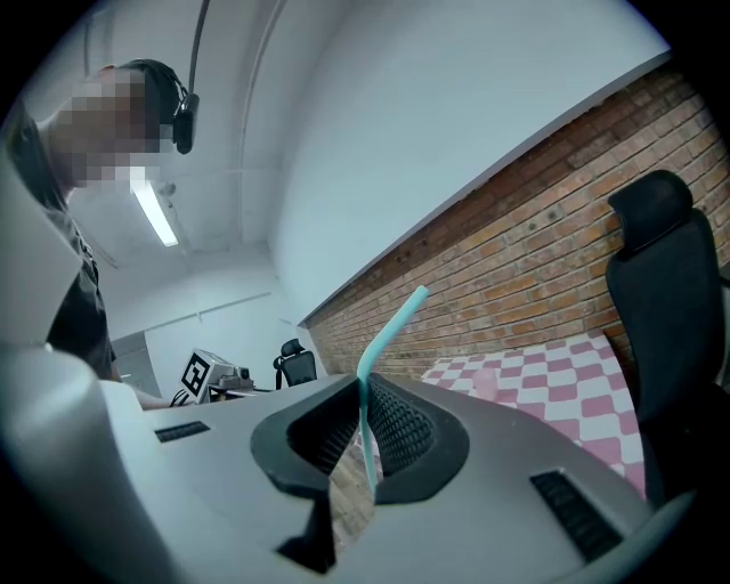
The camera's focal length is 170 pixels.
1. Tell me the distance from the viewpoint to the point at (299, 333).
2.87m
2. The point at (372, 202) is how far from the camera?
0.83m
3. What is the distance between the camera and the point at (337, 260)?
1.25m
